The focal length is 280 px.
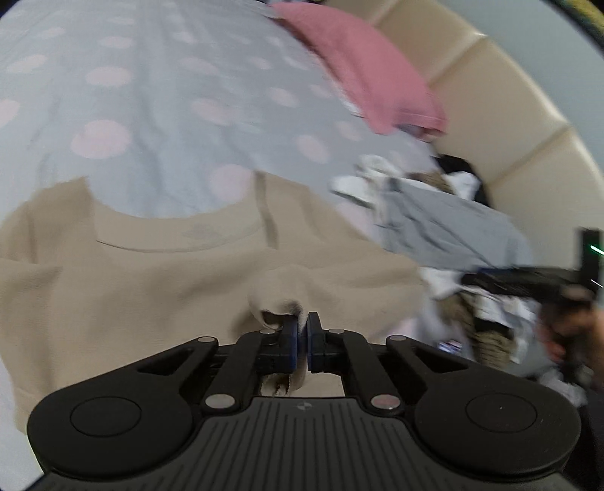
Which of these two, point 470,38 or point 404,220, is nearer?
point 404,220

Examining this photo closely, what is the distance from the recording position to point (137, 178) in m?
0.250

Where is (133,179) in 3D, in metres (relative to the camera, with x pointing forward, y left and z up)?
(0.247, 0.176, 0.074)

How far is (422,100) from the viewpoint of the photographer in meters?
0.807

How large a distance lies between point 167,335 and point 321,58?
0.976 metres

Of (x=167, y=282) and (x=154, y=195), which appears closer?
(x=167, y=282)

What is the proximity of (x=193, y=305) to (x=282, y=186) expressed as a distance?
192 mm

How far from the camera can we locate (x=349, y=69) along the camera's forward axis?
29.04 inches

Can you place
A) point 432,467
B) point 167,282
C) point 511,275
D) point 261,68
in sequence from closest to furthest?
point 432,467, point 167,282, point 511,275, point 261,68

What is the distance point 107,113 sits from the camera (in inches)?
10.19

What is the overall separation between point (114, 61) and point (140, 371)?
0.498 meters

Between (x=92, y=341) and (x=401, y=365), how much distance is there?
7.61 inches

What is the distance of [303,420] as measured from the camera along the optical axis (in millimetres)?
54

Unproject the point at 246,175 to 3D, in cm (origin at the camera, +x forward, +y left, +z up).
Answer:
(34.2, 7.3, 9.5)

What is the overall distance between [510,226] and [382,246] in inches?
12.18

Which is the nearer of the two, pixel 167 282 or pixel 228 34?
pixel 167 282

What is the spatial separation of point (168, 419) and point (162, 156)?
304 millimetres

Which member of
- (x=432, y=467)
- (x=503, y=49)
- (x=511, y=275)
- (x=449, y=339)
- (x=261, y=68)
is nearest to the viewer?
(x=432, y=467)

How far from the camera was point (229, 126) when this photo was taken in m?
0.373

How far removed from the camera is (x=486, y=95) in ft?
2.525

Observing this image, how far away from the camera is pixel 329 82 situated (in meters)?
0.734

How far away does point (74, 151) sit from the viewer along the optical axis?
21.3cm

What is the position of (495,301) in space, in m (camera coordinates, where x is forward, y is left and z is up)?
(0.423, -0.350, -0.092)
